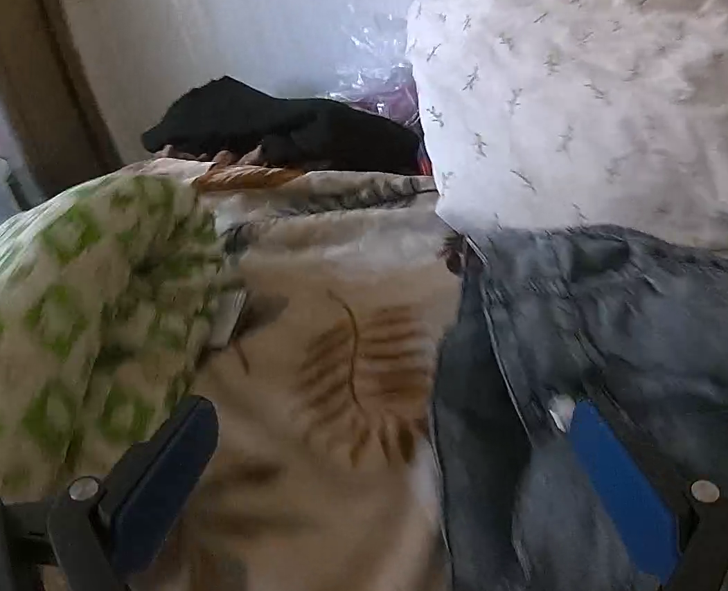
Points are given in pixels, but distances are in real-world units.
> Between the spot at pixel (138, 459) and the spot at pixel (494, 325), how far is it? Reply in plain English.
They're about 23.3 cm apart.
> Between the spot at pixel (693, 179) and the spot at pixel (677, 430), how far is it? Reply in plain English.
They're about 21.9 cm apart.
> Between the spot at pixel (537, 505) and the spot at pixel (370, 508), how far is it? Reply in plain English.
They're about 9.6 cm apart.
> Say which is more distant from the camera: the spot at pixel (494, 325) or the spot at pixel (326, 30). Reply in plain English.
the spot at pixel (326, 30)
